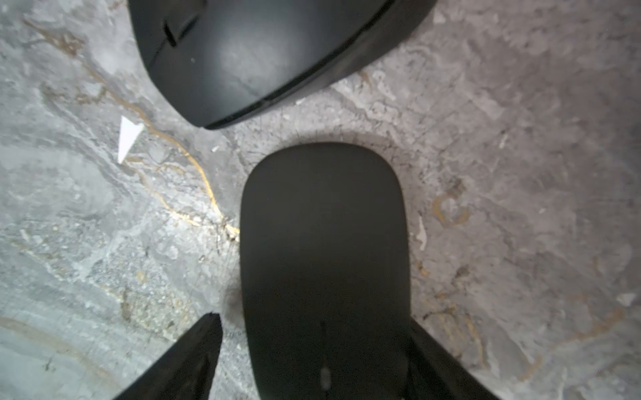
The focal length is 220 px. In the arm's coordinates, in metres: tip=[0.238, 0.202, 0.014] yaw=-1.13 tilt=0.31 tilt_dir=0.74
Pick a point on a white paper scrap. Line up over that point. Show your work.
White paper scrap: at (126, 136)
Spot straight below the gripper: (309, 324)
Gap right in the picture ≈ -0.076 m
Gap up in the picture ≈ 0.073 m
Picture right, in the arm's axes = (cos(yaw), sin(yaw)) = (cos(-1.13), sin(-1.13)) = (0.427, -0.904)
Picture up, in the arm's axes = (-sin(yaw), cos(yaw)) = (0.904, 0.427)
Move = gap right × picture right + gap up × picture up = -0.076 × (0.427, -0.904) + 0.073 × (0.904, 0.427) = (0.034, 0.100) m
New position = tip + move = (0.238, 0.202) + (0.034, 0.100) = (0.272, 0.302) m
Distance to move = √(0.034² + 0.100²) = 0.106 m
Lined up to begin with (within 0.02 m)? 0.106 ≥ 0.02, so no
